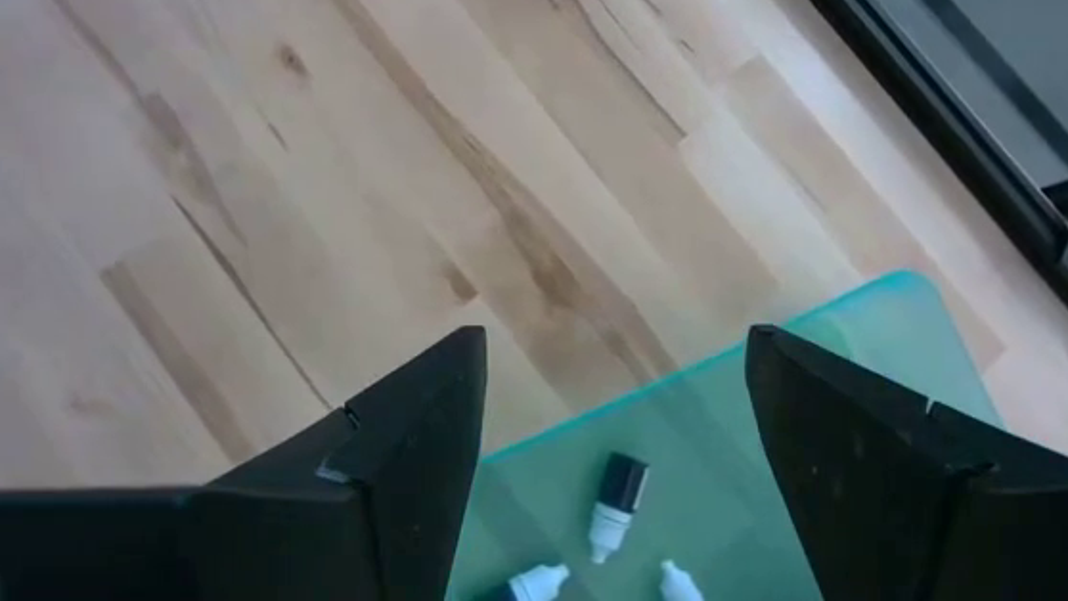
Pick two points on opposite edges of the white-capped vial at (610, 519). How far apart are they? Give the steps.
Physical size ~ 5.0 cm
Endpoints: (597, 561), (631, 457)
Apparent size = sqrt((631 - 597)**2 + (561 - 457)**2) = 109 px
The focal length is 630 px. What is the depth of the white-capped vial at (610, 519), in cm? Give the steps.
Depth = focal length * physical size / apparent size = 630 * 5.0 / 109 = 28.9 cm
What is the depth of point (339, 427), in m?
0.068
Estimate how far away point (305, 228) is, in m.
0.301
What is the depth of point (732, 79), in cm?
36.5
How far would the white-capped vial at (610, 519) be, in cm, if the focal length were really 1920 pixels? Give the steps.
Depth = focal length * physical size / apparent size = 1920 * 5.0 / 109 = 88.1 cm
